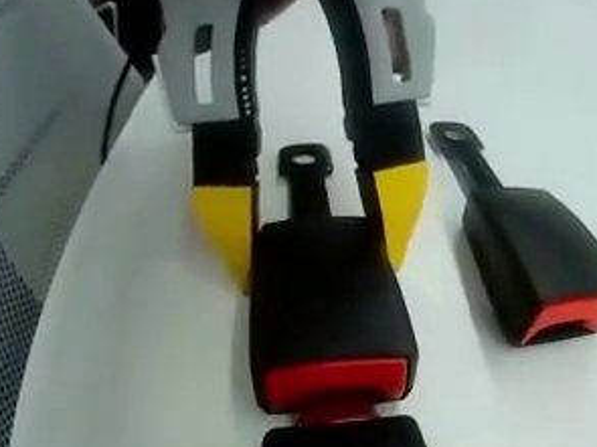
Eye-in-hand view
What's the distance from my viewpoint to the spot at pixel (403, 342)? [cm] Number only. 12.6
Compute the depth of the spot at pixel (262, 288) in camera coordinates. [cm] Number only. 14.7
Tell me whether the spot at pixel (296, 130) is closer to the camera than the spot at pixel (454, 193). no
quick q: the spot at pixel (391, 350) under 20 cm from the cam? yes
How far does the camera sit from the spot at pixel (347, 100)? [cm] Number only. 15.8
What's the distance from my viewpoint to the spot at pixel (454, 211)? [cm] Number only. 21.4
